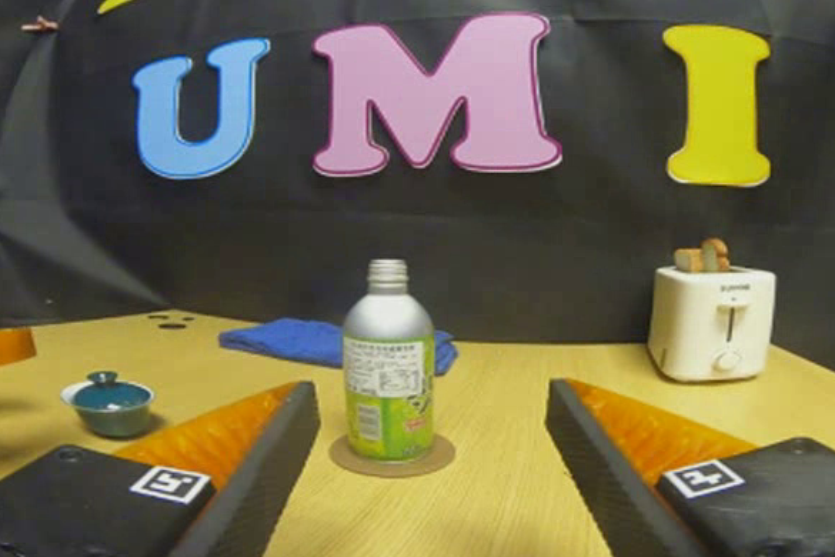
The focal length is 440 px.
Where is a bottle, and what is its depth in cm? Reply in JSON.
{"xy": [390, 337], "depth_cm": 27.4}
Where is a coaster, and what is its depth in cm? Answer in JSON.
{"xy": [390, 470], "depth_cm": 26.8}
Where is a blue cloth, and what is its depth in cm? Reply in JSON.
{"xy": [301, 342], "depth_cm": 57.7}
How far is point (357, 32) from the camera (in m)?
0.605
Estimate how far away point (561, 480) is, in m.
0.248
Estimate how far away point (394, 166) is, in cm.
63.3
